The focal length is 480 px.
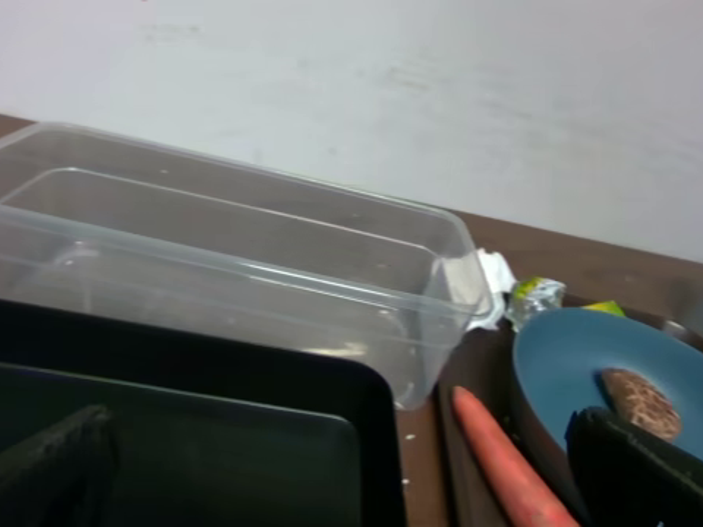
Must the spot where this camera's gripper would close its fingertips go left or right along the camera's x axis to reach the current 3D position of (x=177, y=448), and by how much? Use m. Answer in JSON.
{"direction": "left", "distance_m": 0.092}

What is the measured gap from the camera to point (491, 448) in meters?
0.287

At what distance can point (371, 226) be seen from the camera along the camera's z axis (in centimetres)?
37.6

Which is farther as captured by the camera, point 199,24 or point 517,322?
point 199,24

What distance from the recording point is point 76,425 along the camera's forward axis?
0.081m

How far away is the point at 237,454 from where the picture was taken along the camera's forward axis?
262mm

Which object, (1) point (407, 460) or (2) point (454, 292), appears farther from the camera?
(2) point (454, 292)

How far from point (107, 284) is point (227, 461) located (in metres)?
0.118

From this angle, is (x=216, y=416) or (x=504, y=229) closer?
(x=216, y=416)

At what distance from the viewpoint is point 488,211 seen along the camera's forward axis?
25.43 inches

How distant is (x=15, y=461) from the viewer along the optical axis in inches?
2.68

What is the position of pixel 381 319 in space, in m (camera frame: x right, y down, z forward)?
(0.017, 0.032, 0.271)

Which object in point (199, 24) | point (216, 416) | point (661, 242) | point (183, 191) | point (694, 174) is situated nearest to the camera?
point (216, 416)

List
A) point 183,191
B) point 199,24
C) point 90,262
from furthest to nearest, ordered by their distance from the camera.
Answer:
1. point 199,24
2. point 183,191
3. point 90,262

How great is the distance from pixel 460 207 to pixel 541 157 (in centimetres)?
11.7

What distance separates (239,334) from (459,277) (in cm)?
14.8

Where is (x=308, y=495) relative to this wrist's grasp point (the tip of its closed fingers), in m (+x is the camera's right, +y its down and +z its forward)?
(-0.021, 0.090, 0.157)

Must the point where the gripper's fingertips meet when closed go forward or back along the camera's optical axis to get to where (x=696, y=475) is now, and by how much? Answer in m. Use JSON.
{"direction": "back", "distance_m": 0.028}

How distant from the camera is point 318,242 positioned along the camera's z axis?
381 mm

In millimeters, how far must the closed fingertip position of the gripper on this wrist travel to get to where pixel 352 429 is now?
210

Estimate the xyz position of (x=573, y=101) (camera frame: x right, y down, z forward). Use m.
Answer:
(0.266, -0.194, 0.569)

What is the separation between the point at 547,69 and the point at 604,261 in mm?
252

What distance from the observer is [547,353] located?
1.208ft

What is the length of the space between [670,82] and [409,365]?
0.511m

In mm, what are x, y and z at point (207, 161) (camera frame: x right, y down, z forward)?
(-109, -77, 358)

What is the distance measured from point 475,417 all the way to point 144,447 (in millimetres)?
199

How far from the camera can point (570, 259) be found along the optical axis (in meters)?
0.595
